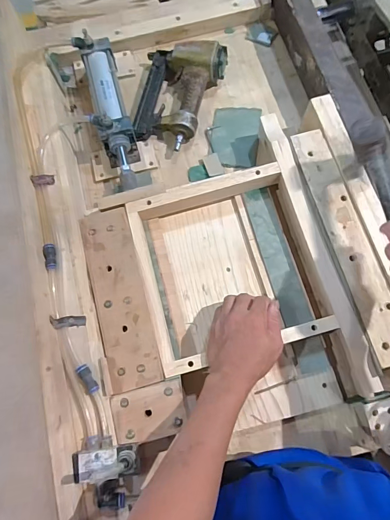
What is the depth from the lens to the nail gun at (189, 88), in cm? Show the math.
Opposite edges: (200, 40), (175, 151)
True span across the view ≈ 22.1 cm
Span in the image = √((200 − 175)² + (151 − 40)²) = 114 px
Focal length ≈ 350 px
Distance from the camera = focal length × true span ÷ span in the image = 350 × 22.1 ÷ 114 = 67.9 cm
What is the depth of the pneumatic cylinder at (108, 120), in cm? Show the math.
Opposite edges: (83, 29), (127, 191)
True span across the view ≈ 31.5 cm
Span in the image = √((127 − 83)² + (191 − 29)²) = 168 px
Distance from the camera = focal length × true span ÷ span in the image = 350 × 31.5 ÷ 168 = 65.6 cm
